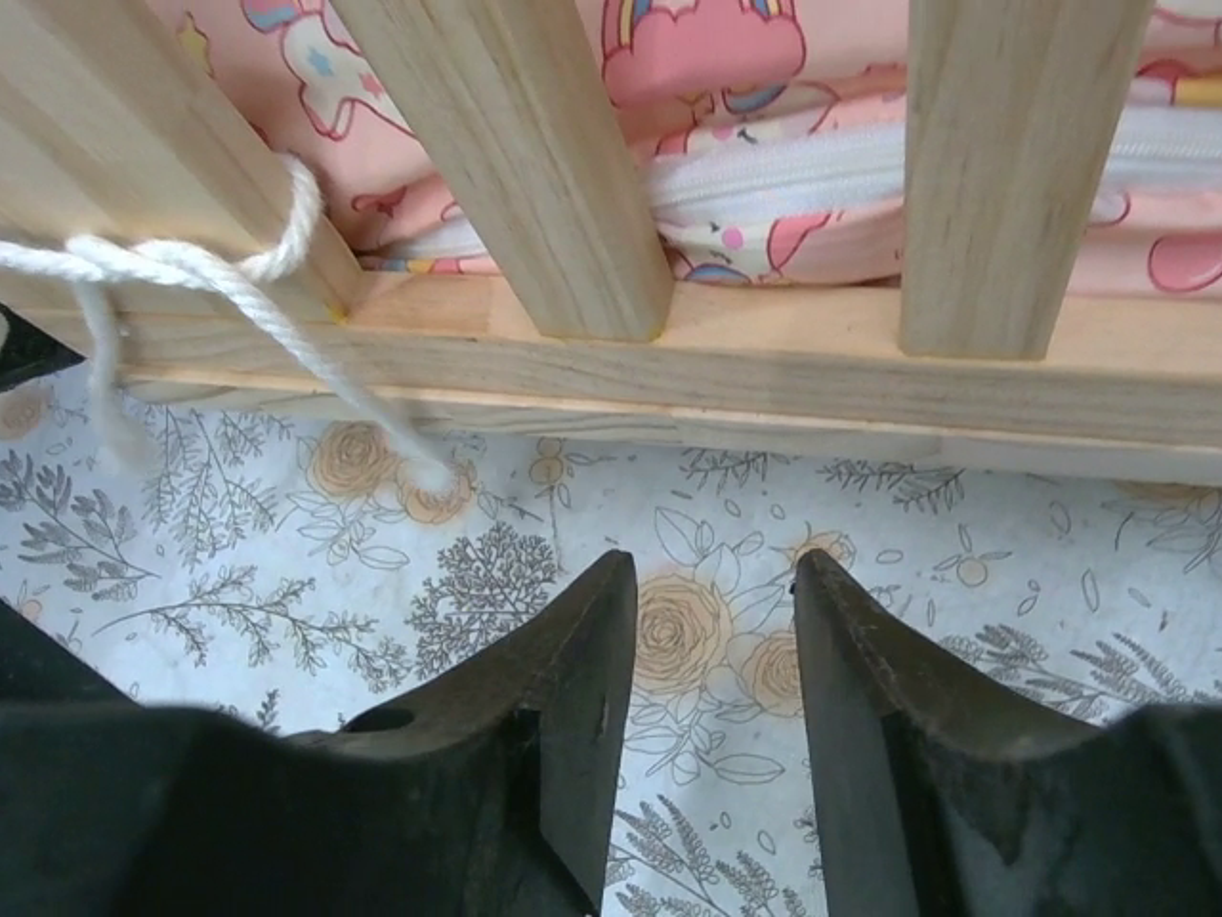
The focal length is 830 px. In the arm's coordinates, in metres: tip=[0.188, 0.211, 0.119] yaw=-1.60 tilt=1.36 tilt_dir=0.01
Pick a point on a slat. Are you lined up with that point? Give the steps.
Slat: at (1022, 65)
Spot straight below the gripper: (788, 702)
Offset right in the image ≈ 0.051 m
Offset up in the image ≈ 0.034 m
Image right, in the arm's axes = (cos(yaw), sin(yaw)) = (cos(-1.60), sin(-1.60)) = (-0.029, -1.000)
Image up, in the arm's axes = (-sin(yaw), cos(yaw)) = (1.000, -0.029)
Move = offset right * image right + offset up * image up = 0.051 * (-0.029, -1.000) + 0.034 * (1.000, -0.029) = (0.033, -0.052) m
New position = tip + move = (0.188, 0.211) + (0.033, -0.052) = (0.221, 0.159) m
Length of the move = sqrt(0.033^2 + (-0.052)^2) = 0.062 m
Lined up (within 0.02 m)? 0.062 >= 0.02, so no
